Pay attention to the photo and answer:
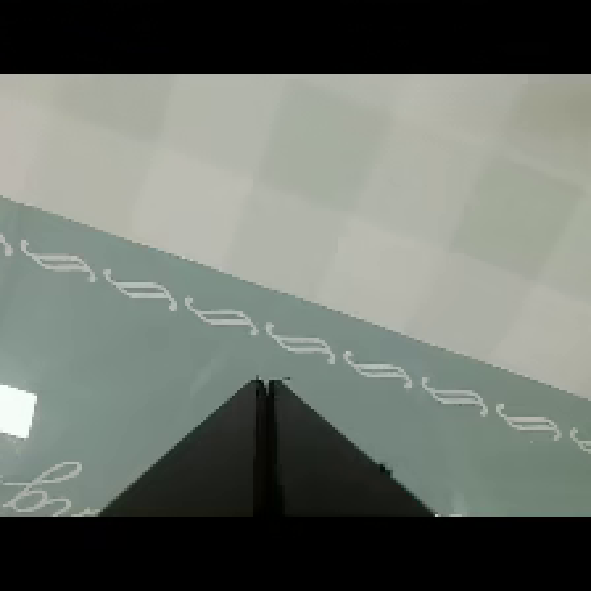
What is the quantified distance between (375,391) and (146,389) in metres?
0.100

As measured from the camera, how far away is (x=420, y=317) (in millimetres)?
260

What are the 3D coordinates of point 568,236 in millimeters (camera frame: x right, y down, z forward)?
(113, -27, 245)

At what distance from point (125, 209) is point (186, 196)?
25 millimetres

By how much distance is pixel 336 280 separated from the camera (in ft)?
0.843

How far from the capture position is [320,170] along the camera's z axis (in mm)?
242

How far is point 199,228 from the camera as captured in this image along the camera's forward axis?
0.252 m

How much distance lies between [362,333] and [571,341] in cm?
8.5

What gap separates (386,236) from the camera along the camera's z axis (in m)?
0.249

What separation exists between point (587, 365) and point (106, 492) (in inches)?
8.73

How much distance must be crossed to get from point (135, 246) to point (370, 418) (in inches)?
4.90

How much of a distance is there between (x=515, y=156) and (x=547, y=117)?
0.017 m

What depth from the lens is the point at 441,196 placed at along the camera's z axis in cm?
24.2

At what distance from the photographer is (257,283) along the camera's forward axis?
0.260 meters

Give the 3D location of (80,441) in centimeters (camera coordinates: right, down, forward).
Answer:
(-9.0, 6.3, 29.1)

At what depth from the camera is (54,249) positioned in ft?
0.851

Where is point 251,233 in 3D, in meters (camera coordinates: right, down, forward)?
(-0.009, -0.029, 0.252)

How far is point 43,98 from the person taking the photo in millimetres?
238
